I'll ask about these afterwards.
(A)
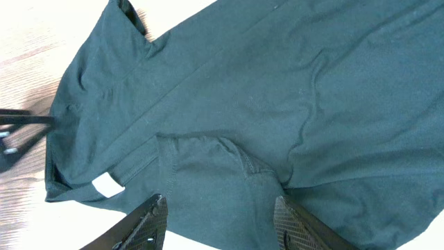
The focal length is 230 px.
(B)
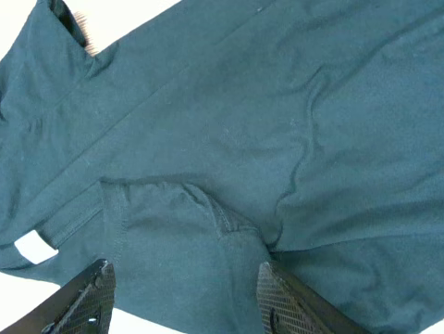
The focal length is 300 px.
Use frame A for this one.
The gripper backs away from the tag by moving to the right.
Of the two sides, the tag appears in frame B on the left.
